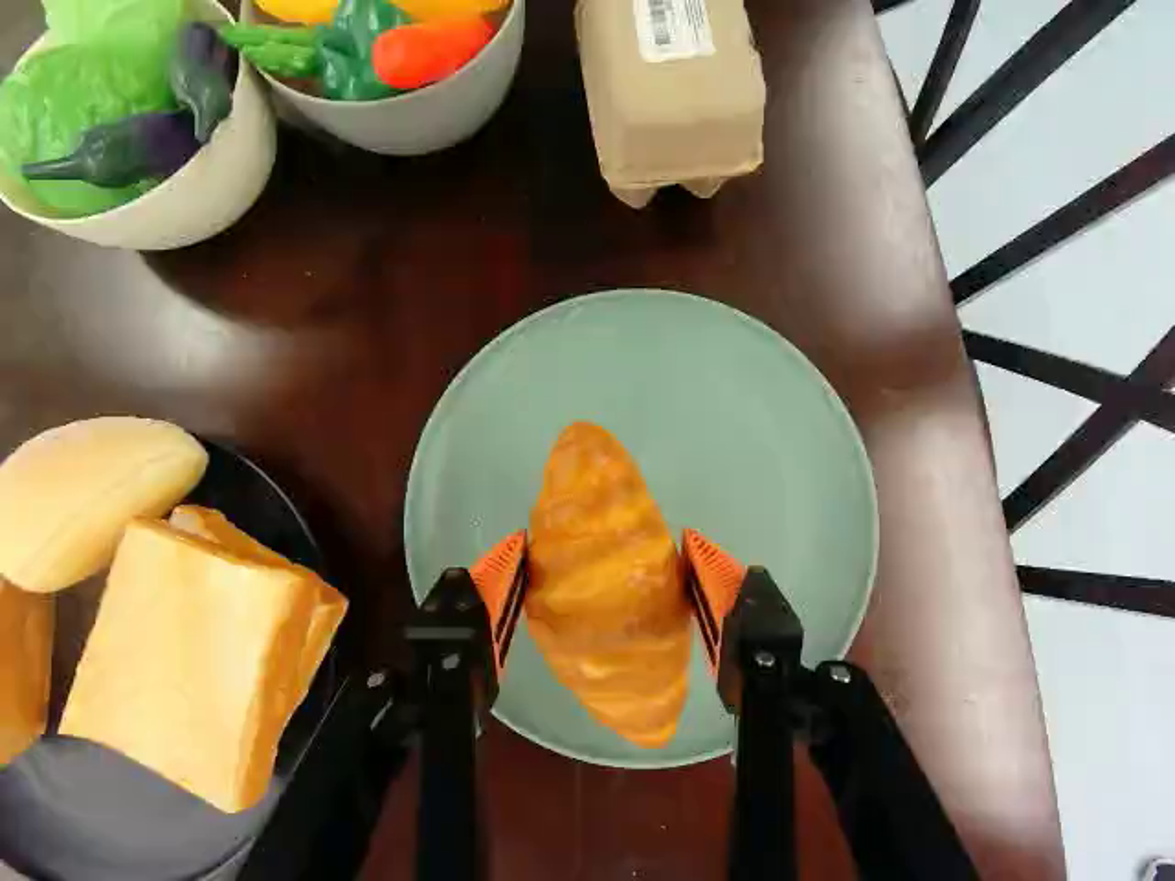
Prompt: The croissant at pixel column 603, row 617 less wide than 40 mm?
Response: Nope

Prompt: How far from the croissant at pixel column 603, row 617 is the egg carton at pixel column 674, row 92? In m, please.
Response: Roughly 0.255 m

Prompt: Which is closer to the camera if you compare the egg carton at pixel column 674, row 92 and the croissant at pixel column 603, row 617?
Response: The croissant

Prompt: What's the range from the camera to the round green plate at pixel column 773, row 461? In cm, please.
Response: Roughly 25.0 cm

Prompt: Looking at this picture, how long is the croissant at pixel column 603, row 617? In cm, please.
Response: Roughly 11.0 cm

